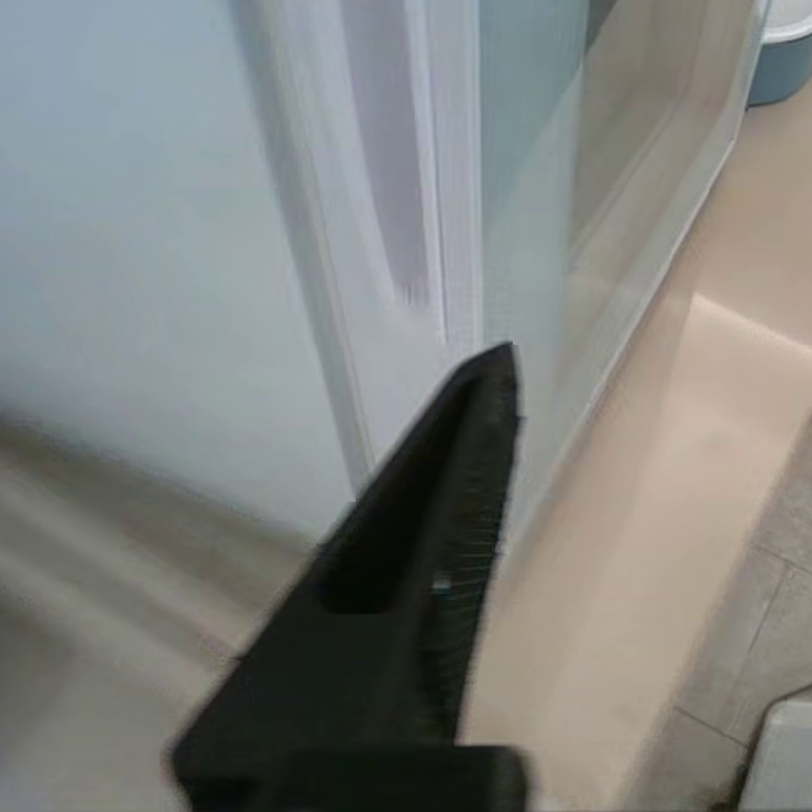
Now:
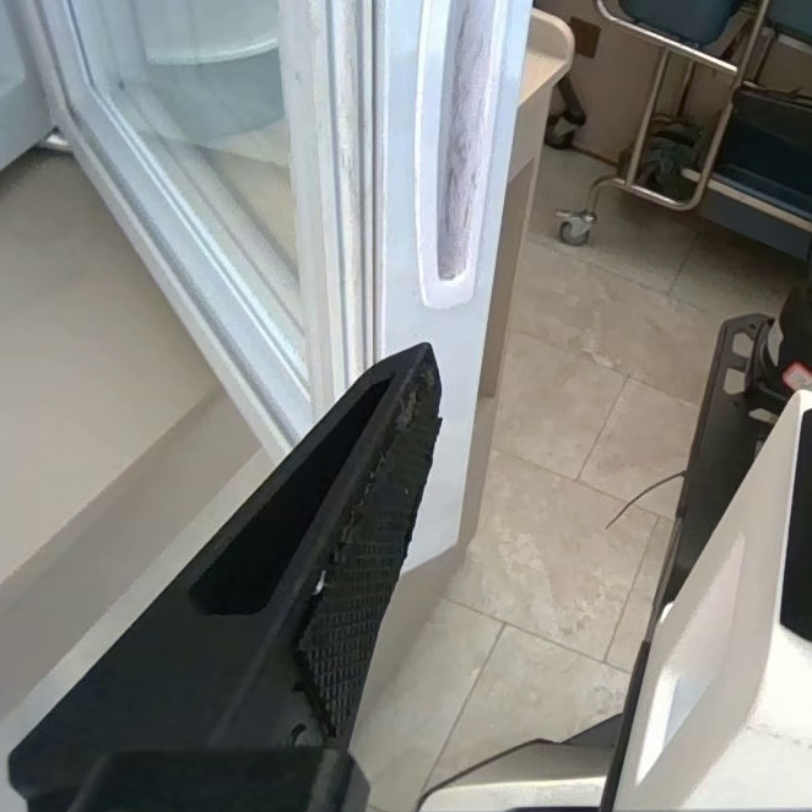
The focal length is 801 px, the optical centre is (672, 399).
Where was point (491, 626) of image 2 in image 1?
[777, 564]
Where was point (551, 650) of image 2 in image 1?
out of view
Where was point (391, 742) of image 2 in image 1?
[698, 660]
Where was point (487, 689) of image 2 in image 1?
[777, 622]
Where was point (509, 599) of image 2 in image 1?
[791, 541]
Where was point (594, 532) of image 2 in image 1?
out of view
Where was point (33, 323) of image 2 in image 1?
[695, 263]
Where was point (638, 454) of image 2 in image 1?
out of view
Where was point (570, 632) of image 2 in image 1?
out of view
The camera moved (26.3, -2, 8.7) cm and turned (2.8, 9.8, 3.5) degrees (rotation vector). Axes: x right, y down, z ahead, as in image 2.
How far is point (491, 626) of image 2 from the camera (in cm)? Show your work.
In image 1: (777, 564)
Lens distortion: small
Corrected for the turn = (777, 564) rotated by (-2.8, -9.8, -3.5) degrees = (651, 601)
Disparity in x = 651 - 491 = 160 px
Pixels from centre = 651 - 672 = -21 px
Depth = (focal length · move right - pixels from centre · move ahead) / disparity = (801 · 26.3 - (-21) · 8.7) / 160 = (21066.3 - (-182.7)) / 160 = 21249 / 160 = 132.8 cm
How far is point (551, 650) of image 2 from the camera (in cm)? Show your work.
In image 1: out of view, so can't triangulate
Estimated depth ≈ 132.9 cm
